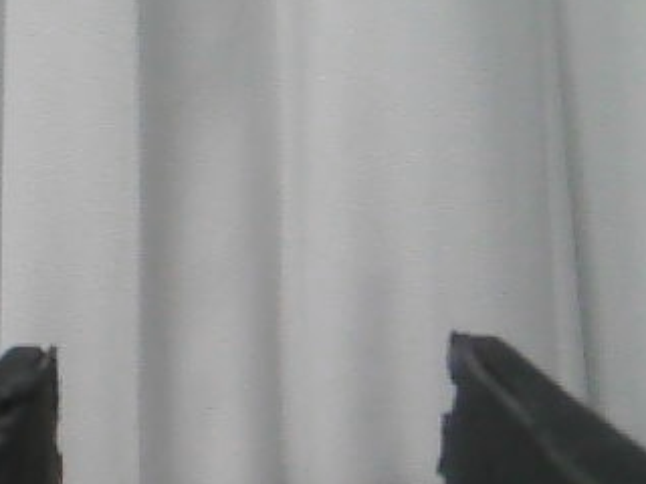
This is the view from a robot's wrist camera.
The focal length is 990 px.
(1) how far the surface at (505, 216) from the surface at (638, 21)
No need to be exact.
Solution: 15 centimeters
(2) Guess how far the surface at (328, 402) is from the lens. No need to be exact.
Solution: 66 centimeters
(3) How far away does the surface at (638, 21) sit from the point where this was shot? No need to be exact.
Solution: 64 centimeters
(4) Can you estimate how far the surface at (328, 402) is from the surface at (263, 105)? No need to be exact.
Solution: 20 centimeters
(5) Is the surface at (301, 31) less than 100 centimeters from the camera? True or false?
Solution: true
(6) Is the surface at (263, 105) at less than 50 centimeters from the camera? True or false?
Solution: false
